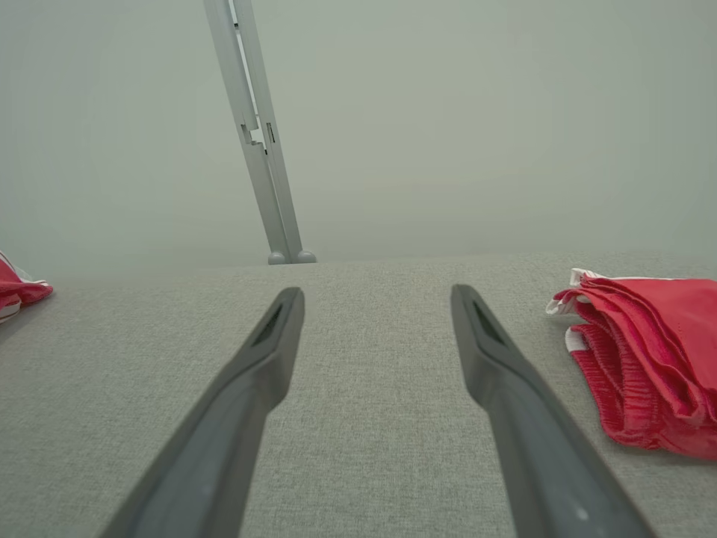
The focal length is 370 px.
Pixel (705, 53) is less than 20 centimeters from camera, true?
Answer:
No
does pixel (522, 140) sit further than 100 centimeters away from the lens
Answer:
No
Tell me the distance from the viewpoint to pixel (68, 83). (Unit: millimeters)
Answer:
About 678 millimeters
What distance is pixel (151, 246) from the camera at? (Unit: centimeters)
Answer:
About 83.7 centimeters
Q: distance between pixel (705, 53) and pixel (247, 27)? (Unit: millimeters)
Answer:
About 718 millimeters
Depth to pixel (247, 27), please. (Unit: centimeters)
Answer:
About 59.8 centimeters
